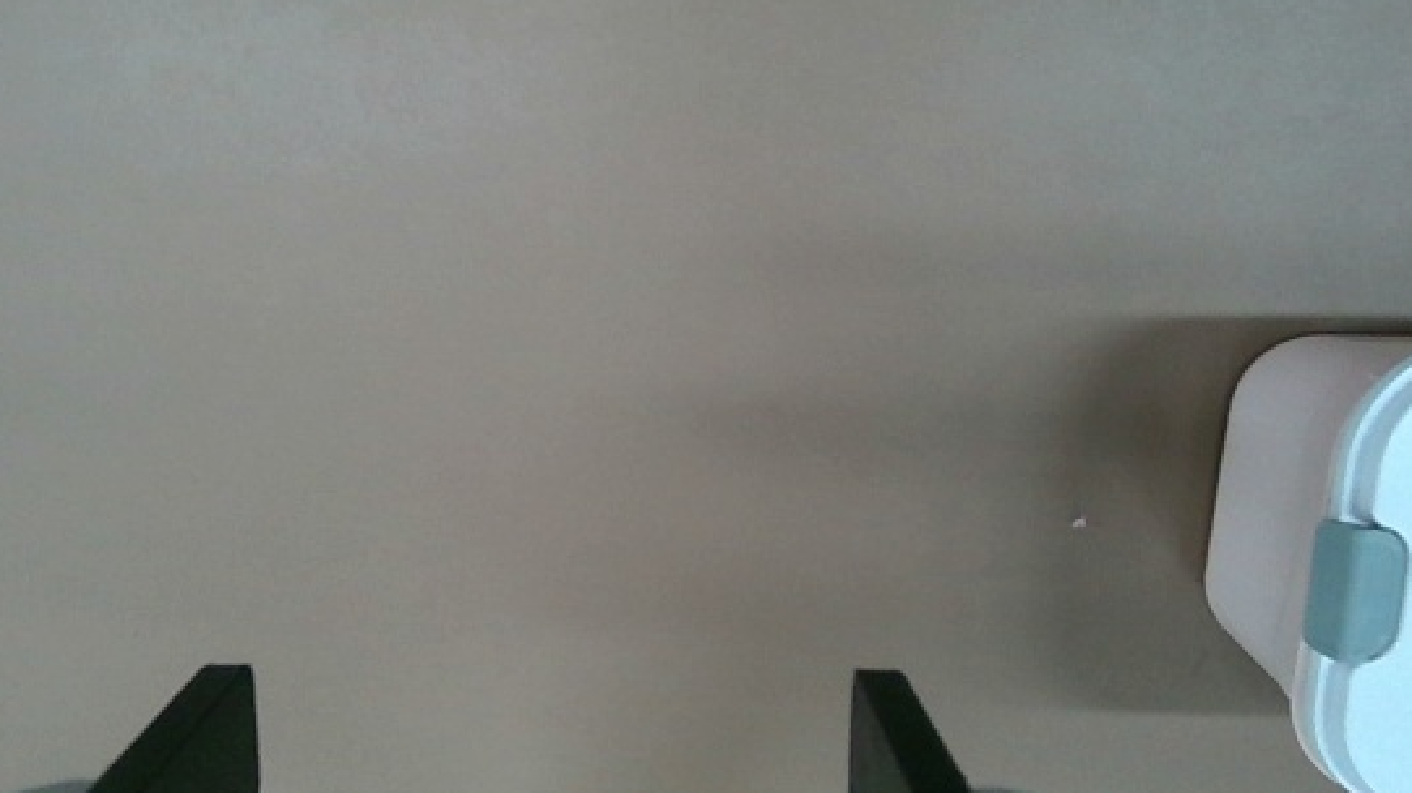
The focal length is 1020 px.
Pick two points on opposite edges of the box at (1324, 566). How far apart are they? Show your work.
Actual size ~ 22.4 cm
Edges: (1324, 337), (1324, 770)
Size in pixels = 770 - 337 = 433 px
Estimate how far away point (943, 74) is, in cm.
57.4
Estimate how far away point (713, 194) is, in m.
0.589
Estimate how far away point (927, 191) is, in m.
0.587
